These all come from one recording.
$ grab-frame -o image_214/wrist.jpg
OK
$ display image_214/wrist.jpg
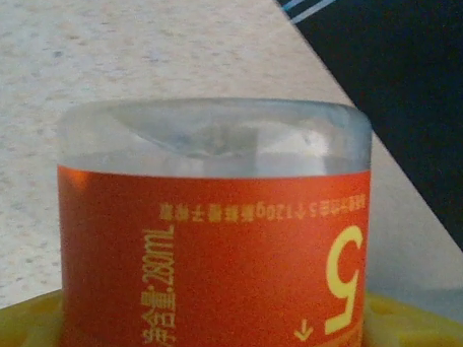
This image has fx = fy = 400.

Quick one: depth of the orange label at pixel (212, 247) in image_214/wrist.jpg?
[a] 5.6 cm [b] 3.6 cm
[a] 5.6 cm
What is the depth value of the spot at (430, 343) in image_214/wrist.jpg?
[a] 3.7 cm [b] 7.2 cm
[b] 7.2 cm
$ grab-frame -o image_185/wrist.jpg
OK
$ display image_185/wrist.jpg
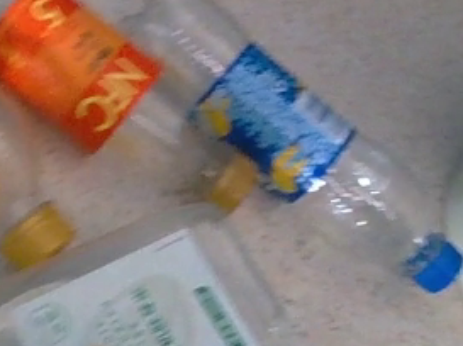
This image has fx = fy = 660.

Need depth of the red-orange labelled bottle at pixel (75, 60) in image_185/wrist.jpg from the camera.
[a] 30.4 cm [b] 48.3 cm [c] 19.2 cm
[a] 30.4 cm
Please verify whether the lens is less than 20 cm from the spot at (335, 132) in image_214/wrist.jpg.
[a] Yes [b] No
[a] Yes
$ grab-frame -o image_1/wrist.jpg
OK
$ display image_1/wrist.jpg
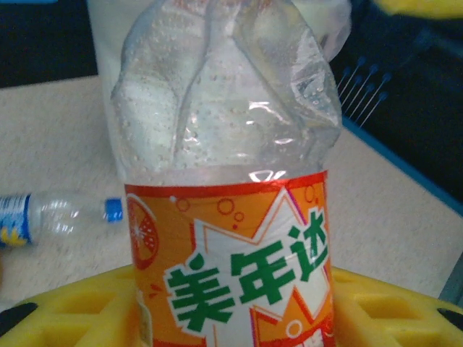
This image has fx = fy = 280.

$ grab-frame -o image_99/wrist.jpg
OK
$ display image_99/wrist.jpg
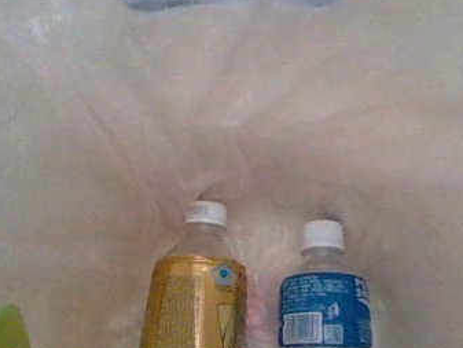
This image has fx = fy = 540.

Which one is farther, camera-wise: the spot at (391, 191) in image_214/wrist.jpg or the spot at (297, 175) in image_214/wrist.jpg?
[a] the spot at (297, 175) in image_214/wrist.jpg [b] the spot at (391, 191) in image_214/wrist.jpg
[b] the spot at (391, 191) in image_214/wrist.jpg
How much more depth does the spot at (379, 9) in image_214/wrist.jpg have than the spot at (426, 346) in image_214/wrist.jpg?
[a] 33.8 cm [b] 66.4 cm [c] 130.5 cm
[a] 33.8 cm
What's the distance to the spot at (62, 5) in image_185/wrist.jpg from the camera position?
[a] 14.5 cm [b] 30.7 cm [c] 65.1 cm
[b] 30.7 cm
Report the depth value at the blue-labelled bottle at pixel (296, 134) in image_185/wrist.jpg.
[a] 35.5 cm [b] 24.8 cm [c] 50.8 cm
[a] 35.5 cm
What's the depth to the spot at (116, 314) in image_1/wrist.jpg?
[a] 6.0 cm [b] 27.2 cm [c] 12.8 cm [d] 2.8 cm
[a] 6.0 cm
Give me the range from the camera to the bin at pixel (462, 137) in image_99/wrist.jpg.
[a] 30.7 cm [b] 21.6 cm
[b] 21.6 cm
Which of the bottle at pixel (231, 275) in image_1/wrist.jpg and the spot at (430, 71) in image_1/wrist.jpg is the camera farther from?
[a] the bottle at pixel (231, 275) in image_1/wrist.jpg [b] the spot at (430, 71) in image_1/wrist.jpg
[b] the spot at (430, 71) in image_1/wrist.jpg
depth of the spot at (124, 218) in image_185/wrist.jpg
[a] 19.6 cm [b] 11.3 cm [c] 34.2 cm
[c] 34.2 cm
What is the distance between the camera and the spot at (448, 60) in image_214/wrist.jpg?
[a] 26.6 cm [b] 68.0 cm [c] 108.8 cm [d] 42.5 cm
[d] 42.5 cm
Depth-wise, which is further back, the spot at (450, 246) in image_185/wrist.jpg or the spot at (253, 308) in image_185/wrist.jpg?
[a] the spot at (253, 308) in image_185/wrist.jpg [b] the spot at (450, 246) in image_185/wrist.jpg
[b] the spot at (450, 246) in image_185/wrist.jpg
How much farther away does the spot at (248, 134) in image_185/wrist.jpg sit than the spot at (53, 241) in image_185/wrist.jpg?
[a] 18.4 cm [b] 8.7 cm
[b] 8.7 cm
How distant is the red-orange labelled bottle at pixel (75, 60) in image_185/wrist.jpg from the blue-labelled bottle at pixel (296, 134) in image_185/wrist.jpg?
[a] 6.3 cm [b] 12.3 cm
[b] 12.3 cm
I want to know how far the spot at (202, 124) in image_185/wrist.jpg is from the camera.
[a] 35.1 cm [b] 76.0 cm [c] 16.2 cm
[a] 35.1 cm
